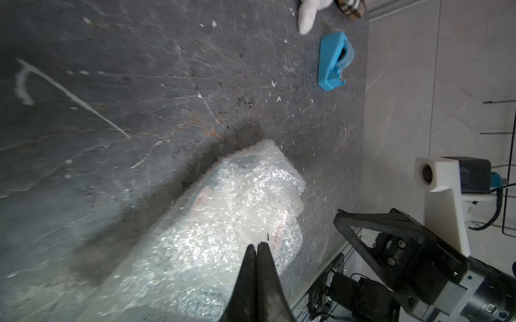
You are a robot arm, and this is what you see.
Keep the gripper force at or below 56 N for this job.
> how far ahead of the gripper tips is the bubble wrap at x=223, y=223 along its axis
Still 6.8 cm.
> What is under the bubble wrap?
The bubble wrap is on a dark grey, scratched surface.
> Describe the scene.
A crumpled piece of clear bubble wrap lies on a dark, scuffed grey surface, with a small blue object near the far edge. Black and white robotic equipment is on the right, and the dark tips of a gripper show at the bottom.
> Where is the bubble wrap at x=223, y=223 left-right relative to the gripper fingers, and how far?
3.3 cm to the left, approximately.
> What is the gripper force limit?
56 N
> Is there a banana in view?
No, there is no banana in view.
